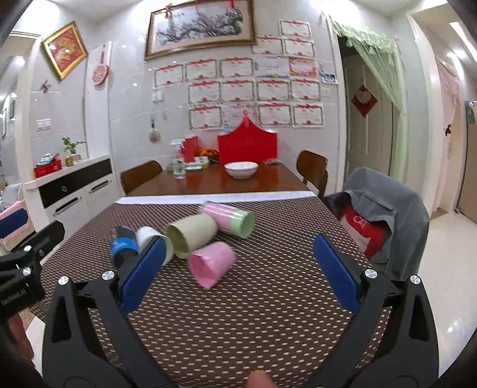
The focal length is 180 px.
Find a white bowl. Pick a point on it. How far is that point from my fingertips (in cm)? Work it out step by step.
Where the fingertips would meet: at (241, 235), depth ≈ 12.9 cm
White bowl: at (239, 170), depth ≈ 88.7 cm
Ahead = object depth − fingertip depth = 88.7 − 12.9 = 75.8 cm
Right of the fingertips ≈ -0.2 cm
Down from the fingertips ≈ -10.6 cm
Total distance = √(ahead² + right² + down²) = √(75.8² + (-0.2)² + (-10.6)²) = 76.5 cm
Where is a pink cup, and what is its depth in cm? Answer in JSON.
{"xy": [209, 263], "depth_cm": 27.9}
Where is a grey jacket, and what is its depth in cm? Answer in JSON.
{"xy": [378, 197], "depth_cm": 55.5}
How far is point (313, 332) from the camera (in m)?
0.181
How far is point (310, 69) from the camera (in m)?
1.226
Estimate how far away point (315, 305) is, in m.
0.229
